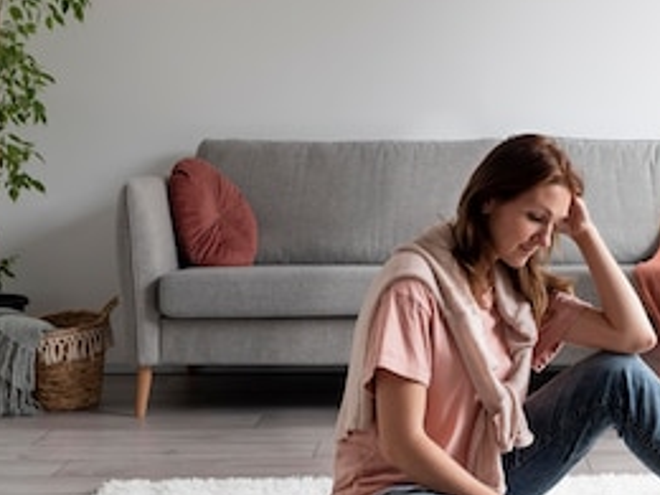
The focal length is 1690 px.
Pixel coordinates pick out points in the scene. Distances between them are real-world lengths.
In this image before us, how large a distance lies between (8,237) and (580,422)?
3606 mm

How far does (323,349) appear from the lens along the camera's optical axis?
17.0 feet

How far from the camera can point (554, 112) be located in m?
6.08

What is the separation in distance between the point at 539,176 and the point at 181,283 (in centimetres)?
264

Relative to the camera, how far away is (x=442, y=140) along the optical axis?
596 centimetres

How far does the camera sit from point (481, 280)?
9.36 feet

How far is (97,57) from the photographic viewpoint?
243 inches

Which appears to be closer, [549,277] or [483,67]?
[549,277]

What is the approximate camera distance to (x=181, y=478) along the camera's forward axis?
13.7 ft

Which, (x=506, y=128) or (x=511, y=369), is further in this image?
(x=506, y=128)

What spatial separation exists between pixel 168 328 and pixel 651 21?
6.88 feet

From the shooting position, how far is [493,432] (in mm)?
2889

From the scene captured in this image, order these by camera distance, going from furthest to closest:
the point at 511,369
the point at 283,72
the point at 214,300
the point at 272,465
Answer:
the point at 283,72 > the point at 214,300 > the point at 272,465 > the point at 511,369

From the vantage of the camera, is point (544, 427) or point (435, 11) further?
point (435, 11)

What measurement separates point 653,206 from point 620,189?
128 mm

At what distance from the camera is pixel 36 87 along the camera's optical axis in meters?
6.07

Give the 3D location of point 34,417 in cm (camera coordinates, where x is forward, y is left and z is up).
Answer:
(523, 90, -52)

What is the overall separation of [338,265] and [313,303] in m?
0.60

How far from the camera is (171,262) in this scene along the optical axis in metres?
5.40

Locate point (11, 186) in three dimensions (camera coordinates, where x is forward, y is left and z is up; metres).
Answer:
(5.88, 1.08, 0.21)

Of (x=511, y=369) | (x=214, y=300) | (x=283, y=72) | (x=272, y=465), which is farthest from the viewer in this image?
(x=283, y=72)

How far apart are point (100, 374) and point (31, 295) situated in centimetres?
88

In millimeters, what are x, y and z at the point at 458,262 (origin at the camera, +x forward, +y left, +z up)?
(2844, -216, -25)
